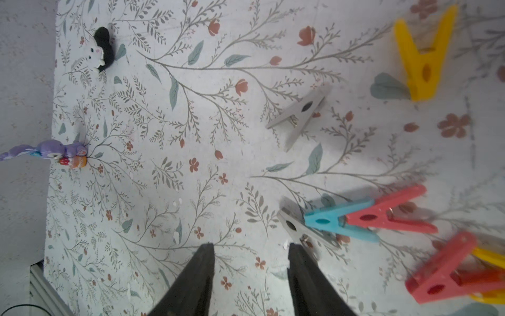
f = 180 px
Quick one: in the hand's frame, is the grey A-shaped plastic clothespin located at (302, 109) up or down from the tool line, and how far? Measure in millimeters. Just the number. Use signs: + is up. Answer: 51
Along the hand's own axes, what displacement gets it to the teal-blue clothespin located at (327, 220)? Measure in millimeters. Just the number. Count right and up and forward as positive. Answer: (65, -26, 50)
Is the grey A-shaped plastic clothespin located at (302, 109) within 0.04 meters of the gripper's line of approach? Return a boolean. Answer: false
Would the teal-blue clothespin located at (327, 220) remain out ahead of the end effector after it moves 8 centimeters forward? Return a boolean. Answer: false
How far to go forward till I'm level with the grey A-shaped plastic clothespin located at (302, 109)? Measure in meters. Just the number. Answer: 0.098
